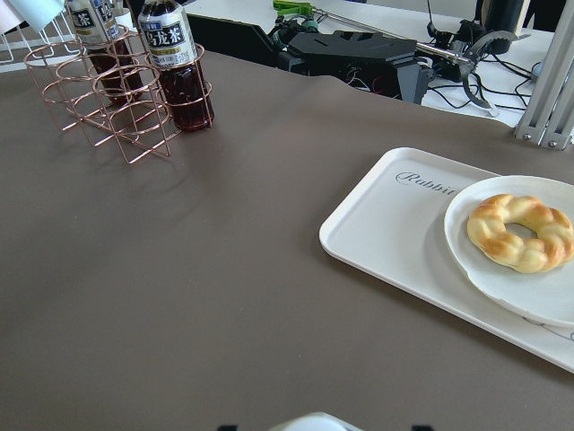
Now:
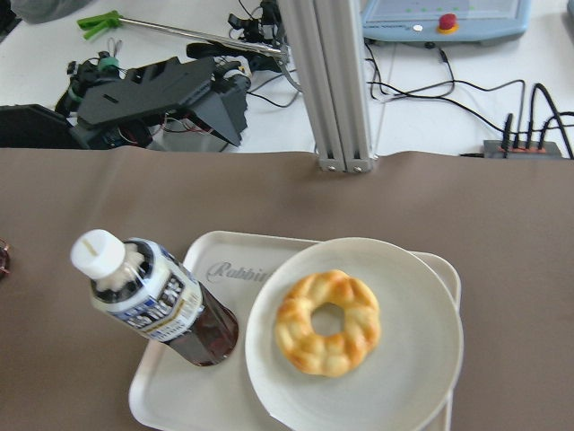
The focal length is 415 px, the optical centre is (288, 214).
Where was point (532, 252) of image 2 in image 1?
out of view
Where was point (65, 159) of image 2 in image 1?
[267, 72]
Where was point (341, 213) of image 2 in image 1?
[531, 171]
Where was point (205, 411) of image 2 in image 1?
[384, 265]
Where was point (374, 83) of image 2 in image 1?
hidden
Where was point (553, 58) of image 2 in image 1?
out of view
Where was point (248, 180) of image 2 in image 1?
[441, 127]
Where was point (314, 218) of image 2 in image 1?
[504, 168]
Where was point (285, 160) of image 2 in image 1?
[479, 123]
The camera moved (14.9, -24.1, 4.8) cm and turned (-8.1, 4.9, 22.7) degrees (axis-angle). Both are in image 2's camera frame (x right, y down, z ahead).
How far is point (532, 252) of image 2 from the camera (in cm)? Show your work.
Same point in image 1: out of view, so can't triangulate
Estimated depth ≈ 41.2 cm
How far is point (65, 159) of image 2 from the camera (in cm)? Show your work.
Same point in image 1: (267, 72)
Lens distortion: small
With the camera's turn undone = (267, 72) rotated by (8.1, -4.9, -22.7) degrees = (160, 30)
Shift in y = 30 - 159 = -129 px
Pixels from centre = 30 - 214 = -184 px
Depth = (focal length × move down - pixels from centre × move ahead) / shift = (415 × (-24.1) - (-184) × 4.8) / (-129) = (-10001.5 - (-883.2)) / (-129) = -9118.3 / (-129) = 70.7 cm
